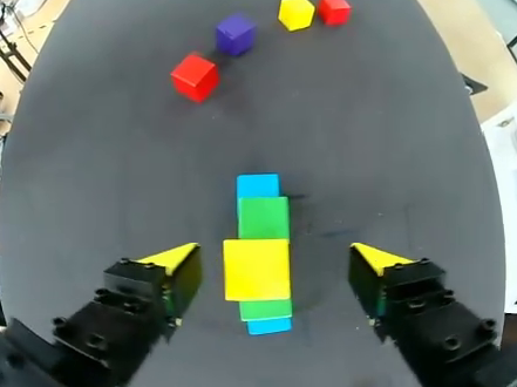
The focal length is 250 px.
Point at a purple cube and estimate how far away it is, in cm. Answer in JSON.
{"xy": [236, 32], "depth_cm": 22.6}
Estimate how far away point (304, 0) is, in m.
0.258
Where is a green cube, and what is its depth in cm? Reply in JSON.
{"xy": [262, 215], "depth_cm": 14.5}
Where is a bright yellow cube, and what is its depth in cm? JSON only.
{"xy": [257, 264], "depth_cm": 10.8}
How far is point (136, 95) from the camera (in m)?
0.220
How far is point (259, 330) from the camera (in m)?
0.145
